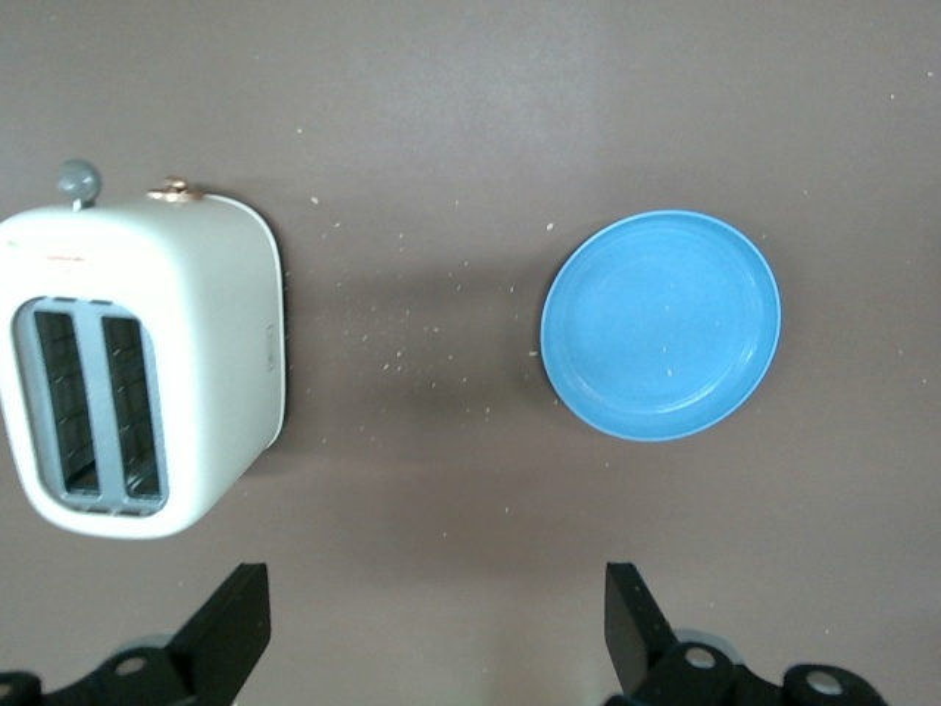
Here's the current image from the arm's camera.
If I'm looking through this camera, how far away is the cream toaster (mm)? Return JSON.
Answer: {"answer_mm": 380}
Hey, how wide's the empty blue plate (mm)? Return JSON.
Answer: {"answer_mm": 201}
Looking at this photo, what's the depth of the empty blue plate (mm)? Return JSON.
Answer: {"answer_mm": 491}
